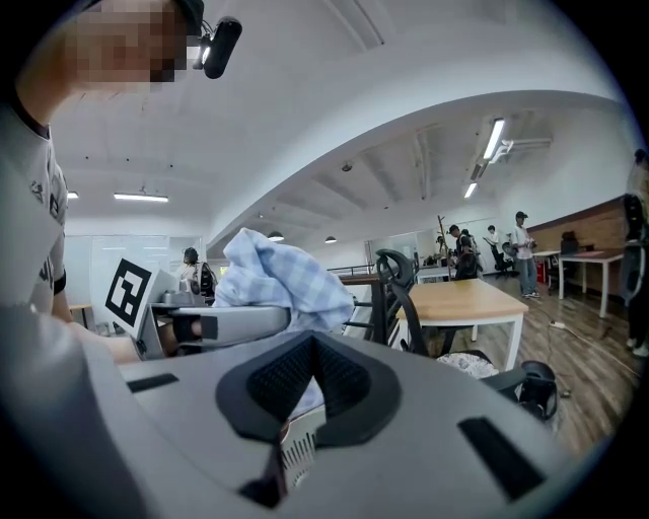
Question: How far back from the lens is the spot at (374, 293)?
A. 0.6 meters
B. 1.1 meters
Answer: B. 1.1 meters

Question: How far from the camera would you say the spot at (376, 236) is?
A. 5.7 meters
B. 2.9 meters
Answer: A. 5.7 meters

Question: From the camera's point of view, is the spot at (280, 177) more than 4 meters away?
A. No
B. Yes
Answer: A. No

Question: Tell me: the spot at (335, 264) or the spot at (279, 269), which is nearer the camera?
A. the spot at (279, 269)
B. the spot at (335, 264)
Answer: A. the spot at (279, 269)

